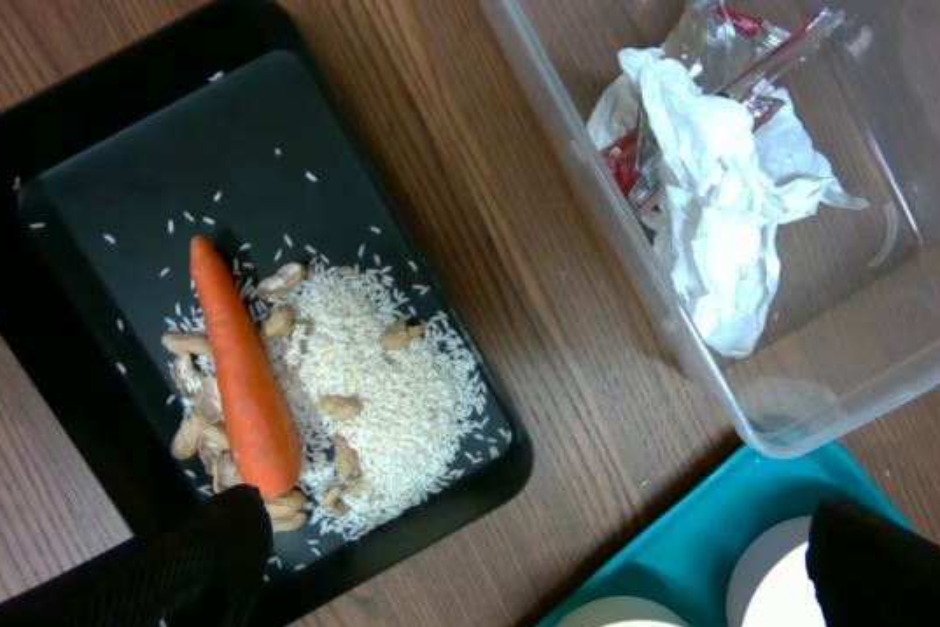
> What left/right and up/down correction puts the black tray @ (116,151) dead ahead of the jaws? Answer in a sentence.
Slide 0.218 m left and 0.021 m up.
> I need to point straight at the teal tray @ (673,568). How much left/right, how much up/down? Answer in a sentence.
Correction is 0.076 m right and 0.203 m down.
> how much left or right till im lined up with the carrot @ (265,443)
Tell me briefly.
0.136 m left, approximately.
> What's the range from the camera to the teal tray @ (673,568)? Answer in a sentence.
The depth is 0.328 m.
> How far forward must the end effector still travel before its fingertips come level with the black tray @ (116,151)? Tell me briefly.
Around 0.226 m forward.
> How far is the carrot in front of your fingers, counting only the direction they point? Tell me briefly.
0.152 m forward.
